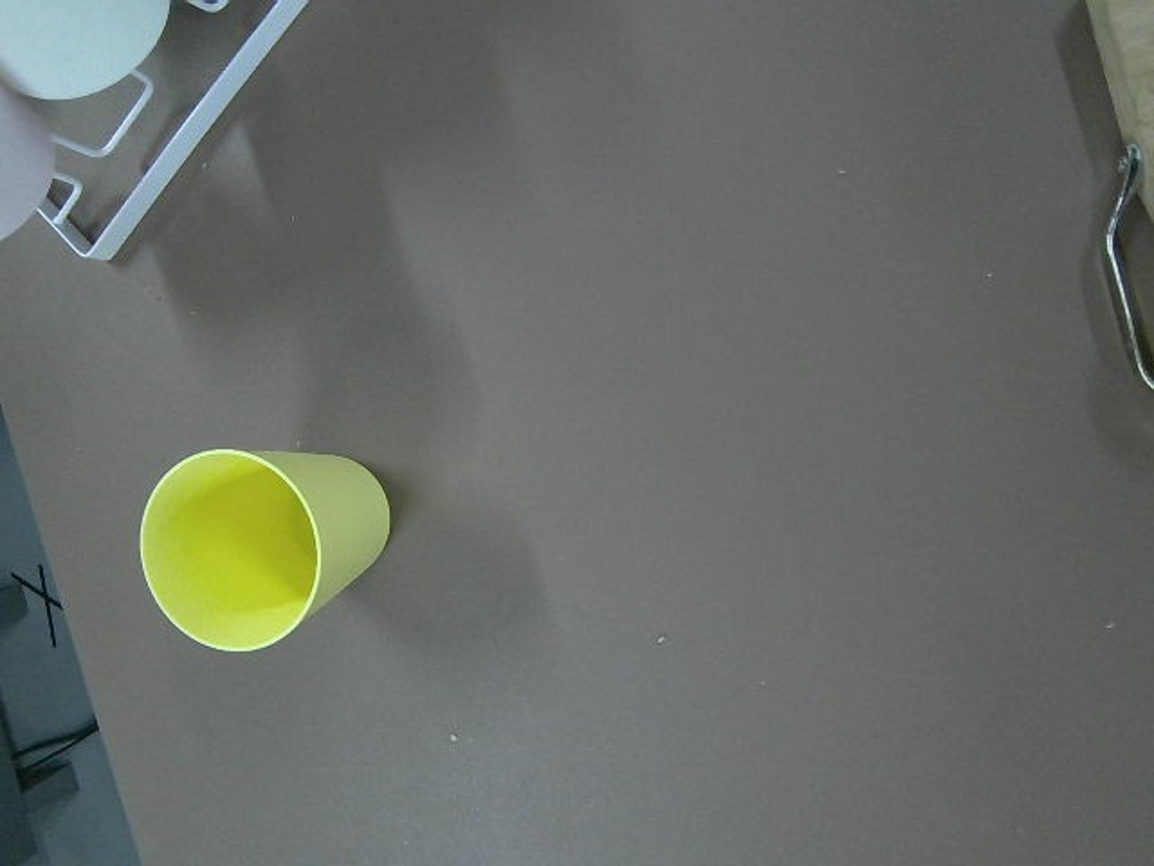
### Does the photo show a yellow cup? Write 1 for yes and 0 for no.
1

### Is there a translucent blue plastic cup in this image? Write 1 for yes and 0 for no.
0

